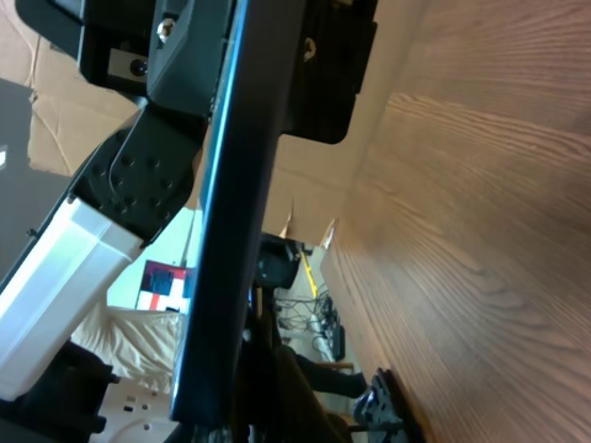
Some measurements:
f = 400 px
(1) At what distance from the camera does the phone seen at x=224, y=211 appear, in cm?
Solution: 5.5 cm
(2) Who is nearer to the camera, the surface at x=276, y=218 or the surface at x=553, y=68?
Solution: the surface at x=553, y=68
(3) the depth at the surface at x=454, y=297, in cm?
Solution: 49.1 cm
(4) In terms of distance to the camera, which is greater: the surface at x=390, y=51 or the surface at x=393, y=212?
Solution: the surface at x=390, y=51
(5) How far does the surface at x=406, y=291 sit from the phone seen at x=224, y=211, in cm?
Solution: 56.6 cm
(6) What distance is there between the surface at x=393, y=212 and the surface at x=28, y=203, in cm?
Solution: 351.8 cm
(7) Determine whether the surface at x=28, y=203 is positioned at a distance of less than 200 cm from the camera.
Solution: no
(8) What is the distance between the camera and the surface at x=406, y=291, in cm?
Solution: 58.6 cm
